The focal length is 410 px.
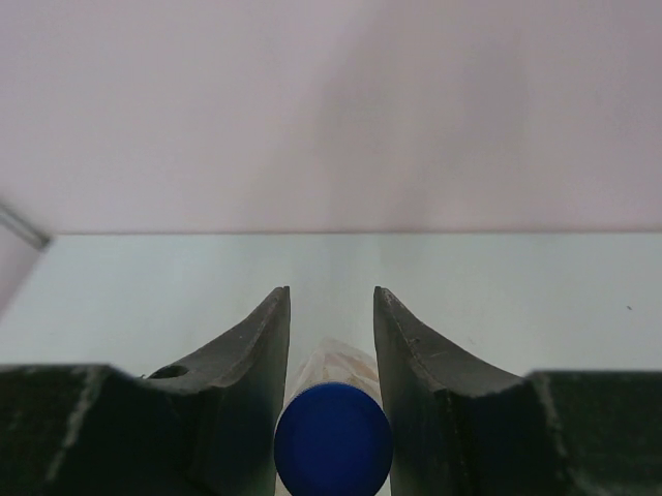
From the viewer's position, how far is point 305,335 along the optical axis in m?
0.592

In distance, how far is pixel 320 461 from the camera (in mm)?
97

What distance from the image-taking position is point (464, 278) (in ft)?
1.957

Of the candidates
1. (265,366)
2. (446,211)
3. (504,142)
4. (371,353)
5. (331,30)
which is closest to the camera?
(265,366)

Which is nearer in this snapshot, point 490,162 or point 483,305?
point 490,162

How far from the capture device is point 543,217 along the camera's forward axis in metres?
0.588

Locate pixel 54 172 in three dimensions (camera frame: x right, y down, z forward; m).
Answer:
(-0.461, -0.129, 0.656)

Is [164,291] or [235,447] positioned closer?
[235,447]

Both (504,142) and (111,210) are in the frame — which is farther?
(111,210)

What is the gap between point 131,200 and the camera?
2.266 feet

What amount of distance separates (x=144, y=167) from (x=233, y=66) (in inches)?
9.98

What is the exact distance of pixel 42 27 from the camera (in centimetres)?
44.8

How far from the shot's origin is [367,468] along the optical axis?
0.097 m

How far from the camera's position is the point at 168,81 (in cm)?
48.3

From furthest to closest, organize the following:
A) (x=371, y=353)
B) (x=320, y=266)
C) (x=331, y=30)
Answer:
1. (x=320, y=266)
2. (x=371, y=353)
3. (x=331, y=30)

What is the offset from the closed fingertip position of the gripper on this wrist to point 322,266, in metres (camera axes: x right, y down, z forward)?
(-0.021, 0.008, 0.509)

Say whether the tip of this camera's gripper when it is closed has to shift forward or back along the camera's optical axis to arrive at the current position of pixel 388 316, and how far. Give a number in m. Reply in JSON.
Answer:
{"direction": "back", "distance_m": 0.038}

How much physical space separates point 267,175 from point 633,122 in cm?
45.7

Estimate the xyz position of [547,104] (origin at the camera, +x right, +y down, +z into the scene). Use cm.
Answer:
(23.4, -16.1, 44.2)

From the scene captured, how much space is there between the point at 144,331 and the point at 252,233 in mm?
240

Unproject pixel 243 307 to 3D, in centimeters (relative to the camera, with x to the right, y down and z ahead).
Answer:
(-14.6, 9.0, 64.1)

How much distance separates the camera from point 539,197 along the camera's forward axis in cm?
55.8

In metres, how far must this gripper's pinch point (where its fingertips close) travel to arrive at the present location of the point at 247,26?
0.376

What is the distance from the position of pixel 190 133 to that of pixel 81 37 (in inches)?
6.13

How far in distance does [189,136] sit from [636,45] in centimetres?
51.7

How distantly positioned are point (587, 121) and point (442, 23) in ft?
0.675

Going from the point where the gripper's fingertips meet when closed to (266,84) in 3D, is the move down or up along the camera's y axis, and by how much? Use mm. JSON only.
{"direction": "up", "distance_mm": 211}
